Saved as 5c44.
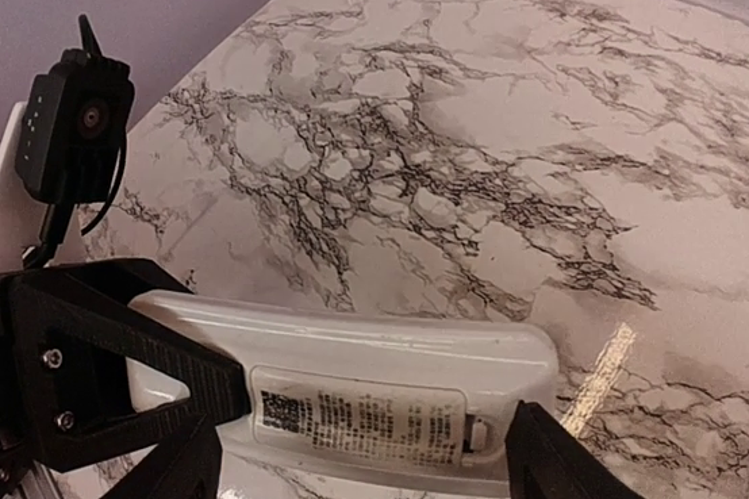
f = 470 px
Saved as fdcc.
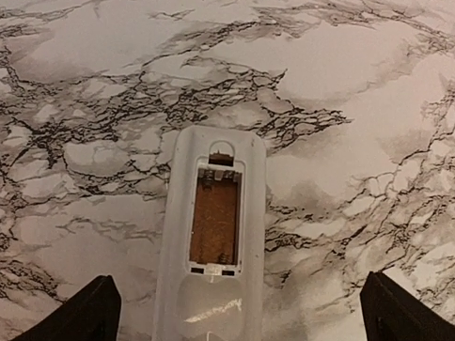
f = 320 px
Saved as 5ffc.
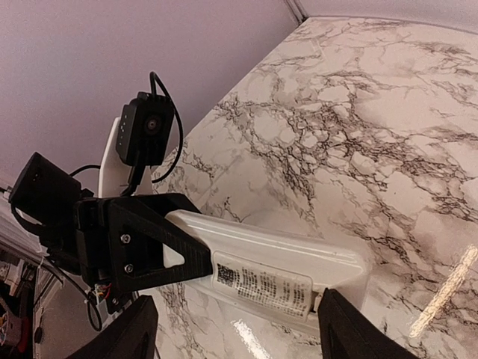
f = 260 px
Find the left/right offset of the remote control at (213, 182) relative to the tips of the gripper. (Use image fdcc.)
1.3 centimetres left
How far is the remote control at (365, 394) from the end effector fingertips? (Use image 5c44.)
1.3 centimetres
